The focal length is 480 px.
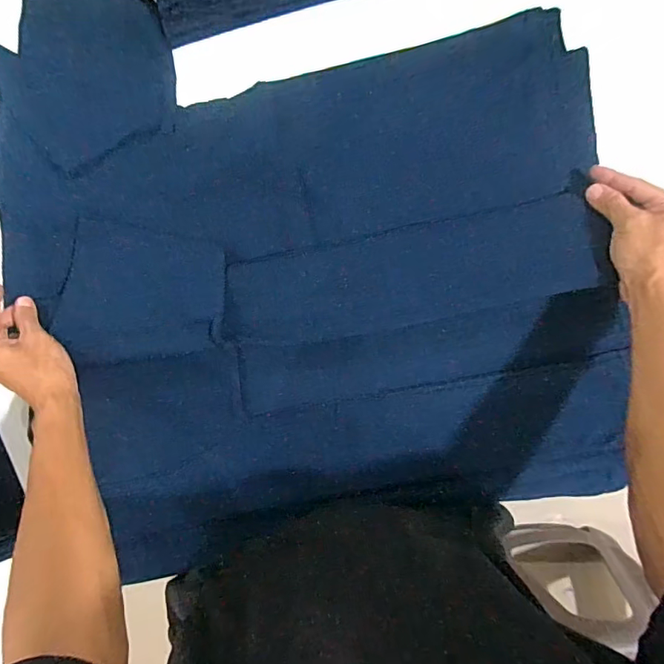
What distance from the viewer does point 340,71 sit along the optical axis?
56.4 cm

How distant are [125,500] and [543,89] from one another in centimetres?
66.5

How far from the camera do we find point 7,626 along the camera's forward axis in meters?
0.324

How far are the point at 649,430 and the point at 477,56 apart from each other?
0.436m

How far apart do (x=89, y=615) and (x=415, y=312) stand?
18.34 inches

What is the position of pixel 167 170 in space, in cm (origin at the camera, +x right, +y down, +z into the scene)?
(-19.6, -18.8, 55.4)

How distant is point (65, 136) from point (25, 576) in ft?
1.503

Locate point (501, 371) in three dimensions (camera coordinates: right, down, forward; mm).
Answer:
(198, 48, 604)

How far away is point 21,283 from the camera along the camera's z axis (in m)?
0.538

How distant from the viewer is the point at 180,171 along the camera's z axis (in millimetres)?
556

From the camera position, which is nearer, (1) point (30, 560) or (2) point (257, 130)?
(1) point (30, 560)

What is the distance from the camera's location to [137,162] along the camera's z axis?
0.547 metres

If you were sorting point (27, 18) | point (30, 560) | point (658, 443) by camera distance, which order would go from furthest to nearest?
1. point (27, 18)
2. point (658, 443)
3. point (30, 560)

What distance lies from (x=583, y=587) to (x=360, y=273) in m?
1.377

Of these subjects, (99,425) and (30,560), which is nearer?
(30,560)

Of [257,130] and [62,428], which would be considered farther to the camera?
[257,130]

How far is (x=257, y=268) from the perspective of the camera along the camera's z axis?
0.590 metres

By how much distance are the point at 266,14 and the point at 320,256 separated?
0.895 feet

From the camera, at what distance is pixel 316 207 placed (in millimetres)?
590

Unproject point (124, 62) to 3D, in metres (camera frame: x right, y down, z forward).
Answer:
(-0.239, -0.304, 0.538)

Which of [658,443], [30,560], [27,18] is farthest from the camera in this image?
[27,18]

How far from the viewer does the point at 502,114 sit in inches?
23.24

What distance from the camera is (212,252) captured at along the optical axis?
575 mm
